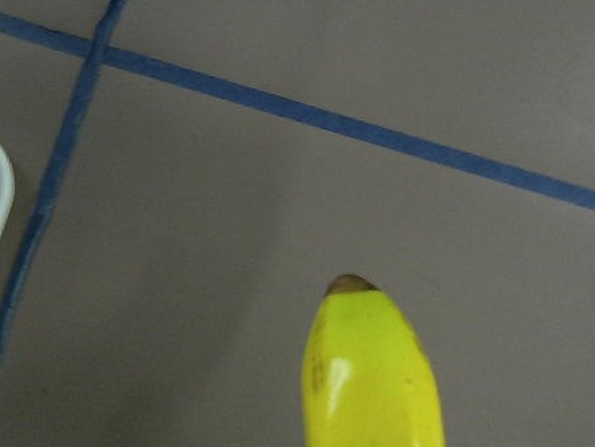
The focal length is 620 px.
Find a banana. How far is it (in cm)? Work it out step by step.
Location: (376, 442)
Opposite edges: (303, 417), (439, 403)
Apparent size = √((439 - 303)² + (417 - 403)²) = 137 px
Real size ≈ 3.4 cm
Depth = focal length · real size / apparent size = 620 · 3.4 / 137 = 15.4 cm
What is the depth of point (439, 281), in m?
0.30
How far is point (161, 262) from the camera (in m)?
0.30
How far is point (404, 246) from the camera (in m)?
0.31
